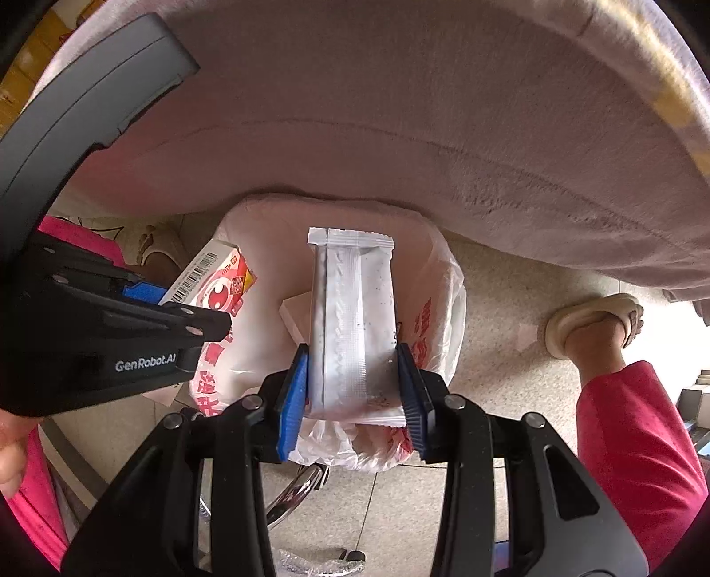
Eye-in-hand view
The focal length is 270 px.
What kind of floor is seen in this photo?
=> It is a pale, speckled tiled floor.
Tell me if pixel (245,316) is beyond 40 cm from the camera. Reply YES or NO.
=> NO
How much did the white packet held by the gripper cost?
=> The photo doesn't show its price, so I can't tell.
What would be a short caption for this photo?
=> Gripper holding a white packet over a lined bin
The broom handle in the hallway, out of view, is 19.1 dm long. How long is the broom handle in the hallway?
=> 19.1 dm
